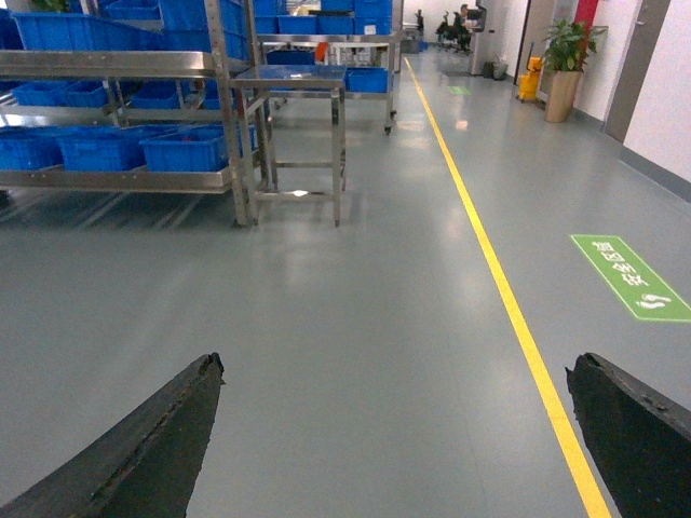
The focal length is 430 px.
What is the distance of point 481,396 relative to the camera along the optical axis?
139.3 cm

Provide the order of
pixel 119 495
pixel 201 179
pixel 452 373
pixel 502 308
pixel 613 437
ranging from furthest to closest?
pixel 201 179
pixel 502 308
pixel 452 373
pixel 613 437
pixel 119 495

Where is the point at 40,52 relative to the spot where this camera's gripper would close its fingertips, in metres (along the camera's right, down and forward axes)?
(-1.377, -0.976, 1.799)

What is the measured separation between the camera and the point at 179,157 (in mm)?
2141

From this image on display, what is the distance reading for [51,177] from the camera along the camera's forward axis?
219.3cm

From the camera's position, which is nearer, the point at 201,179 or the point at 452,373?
the point at 452,373

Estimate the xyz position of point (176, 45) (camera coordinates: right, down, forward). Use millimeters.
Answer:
(-939, -1196, 2310)

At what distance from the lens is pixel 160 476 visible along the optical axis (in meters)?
0.074

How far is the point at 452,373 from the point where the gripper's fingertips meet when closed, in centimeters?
145.7

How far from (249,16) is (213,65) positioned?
2.255ft

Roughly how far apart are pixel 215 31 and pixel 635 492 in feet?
7.412

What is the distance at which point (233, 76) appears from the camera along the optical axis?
7.438 ft

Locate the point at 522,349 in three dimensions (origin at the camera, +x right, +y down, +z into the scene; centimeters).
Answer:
(62.5, 29.7, 158.9)

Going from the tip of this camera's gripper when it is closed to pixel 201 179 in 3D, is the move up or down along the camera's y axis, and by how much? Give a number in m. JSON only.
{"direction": "up", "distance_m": 0.470}

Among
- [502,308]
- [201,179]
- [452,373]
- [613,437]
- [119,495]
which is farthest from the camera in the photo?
[201,179]

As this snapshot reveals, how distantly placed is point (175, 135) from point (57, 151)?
2.009ft

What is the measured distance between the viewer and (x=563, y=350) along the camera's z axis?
1.590 m

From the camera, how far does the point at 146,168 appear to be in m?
2.258

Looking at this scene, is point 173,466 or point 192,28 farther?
point 192,28

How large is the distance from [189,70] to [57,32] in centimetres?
61.9

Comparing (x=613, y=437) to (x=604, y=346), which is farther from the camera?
(x=604, y=346)

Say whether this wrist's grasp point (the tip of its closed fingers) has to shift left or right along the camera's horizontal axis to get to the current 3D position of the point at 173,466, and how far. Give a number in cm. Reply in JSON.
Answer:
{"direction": "left", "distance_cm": 4.1}

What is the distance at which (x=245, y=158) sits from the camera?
7.521ft

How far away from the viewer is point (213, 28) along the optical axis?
192.8 centimetres

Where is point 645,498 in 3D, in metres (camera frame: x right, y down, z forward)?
(0.053, 0.042, 0.079)

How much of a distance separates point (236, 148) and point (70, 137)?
0.849 m

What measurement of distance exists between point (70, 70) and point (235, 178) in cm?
84.3
